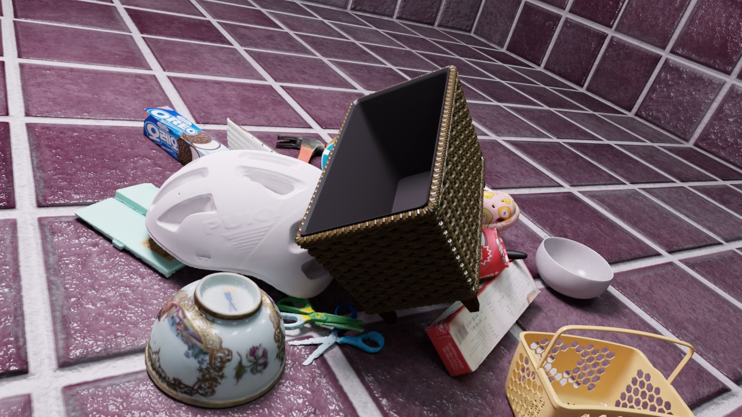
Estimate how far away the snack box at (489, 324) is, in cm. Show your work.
Edges: (440, 358), (530, 274)
Real size across the line of sight ≈ 18.4 cm
Size in pixels = sqrt((530 - 440)^2 + (358 - 274)^2) = 123 px
Focal length ≈ 530 px
Depth = focal length * real size / size in pixels = 530 * 18.4 / 123 = 79.3 cm
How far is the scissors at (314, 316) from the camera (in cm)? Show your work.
Edges: (283, 318), (361, 320)
Real size across the line of sight ≈ 10.3 cm
Size in pixels = sqrt((361 - 283)^2 + (320 - 318)^2) = 78 px
Depth = focal length * real size / size in pixels = 530 * 10.3 / 78 = 70.0 cm
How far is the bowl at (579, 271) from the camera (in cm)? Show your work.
Edges: (537, 248), (608, 286)
Real size across the line of sight ≈ 14.6 cm
Size in pixels = sqrt((608 - 537)^2 + (286 - 248)^2) = 81 px
Depth = focal length * real size / size in pixels = 530 * 14.6 / 81 = 95.5 cm
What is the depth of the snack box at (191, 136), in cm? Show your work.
Edges: (145, 109), (208, 154)
Real size across the line of sight ≈ 14.5 cm
Size in pixels = sqrt((208 - 145)^2 + (154 - 109)^2) = 77 px
Depth = focal length * real size / size in pixels = 530 * 14.5 / 77 = 99.8 cm
